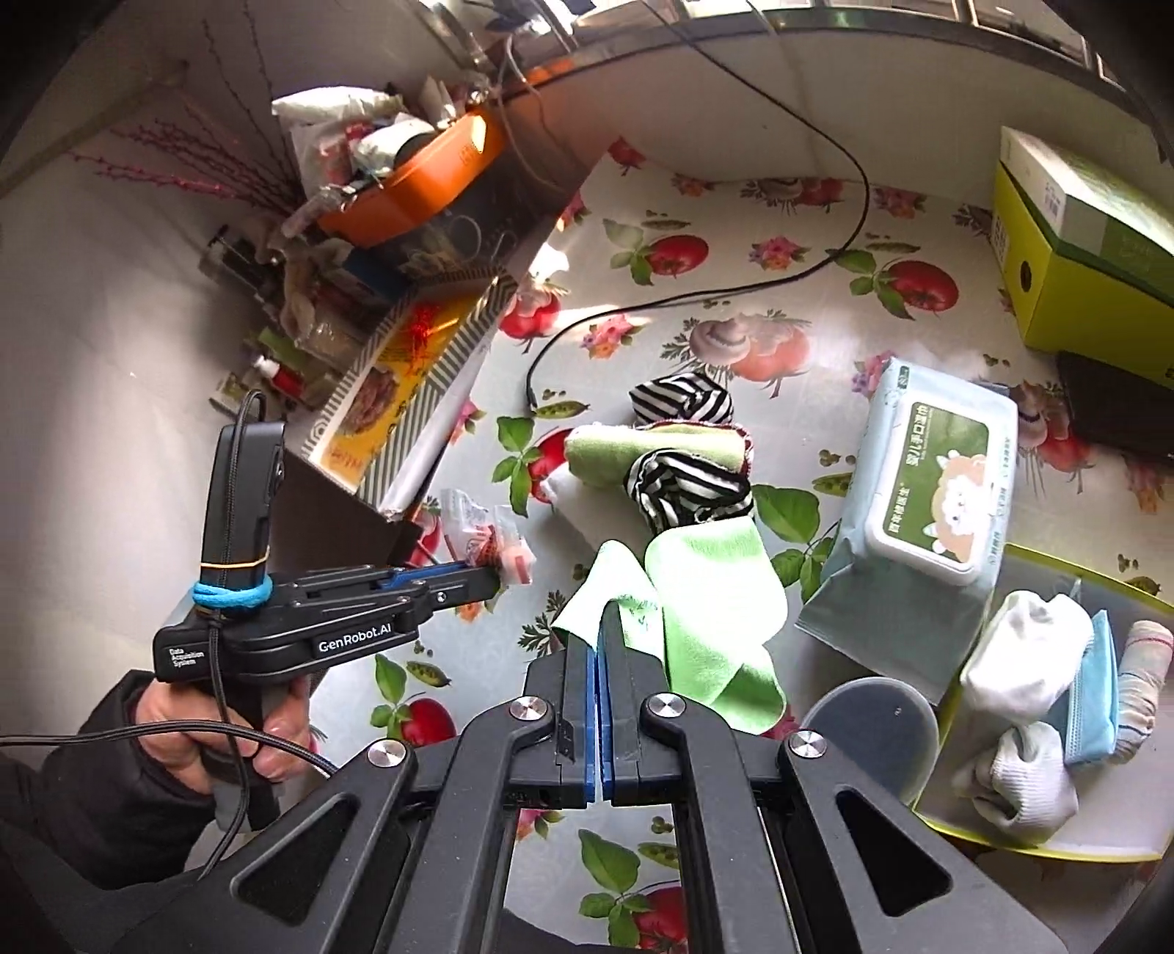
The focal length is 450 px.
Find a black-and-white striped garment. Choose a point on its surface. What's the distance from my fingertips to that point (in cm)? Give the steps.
Where the fingertips would meet: at (590, 623), depth: about 12.9 cm
Black-and-white striped garment: at (679, 488), depth: about 24.9 cm
Ahead = object depth - fingertip depth = 24.9 - 12.9 = 12.0 cm
Right of the fingertips: about 5.1 cm
Down from the fingertips: about -4.2 cm
Straight-line distance = sqrt(ahead^2 + right^2 + down^2) = sqrt(12.0^2 + 5.1^2 + (-4.2)^2) = 13.7 cm
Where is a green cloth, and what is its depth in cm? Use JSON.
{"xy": [601, 452], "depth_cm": 26.6}
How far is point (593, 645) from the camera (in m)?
0.107
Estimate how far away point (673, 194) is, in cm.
43.8
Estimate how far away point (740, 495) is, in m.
0.243
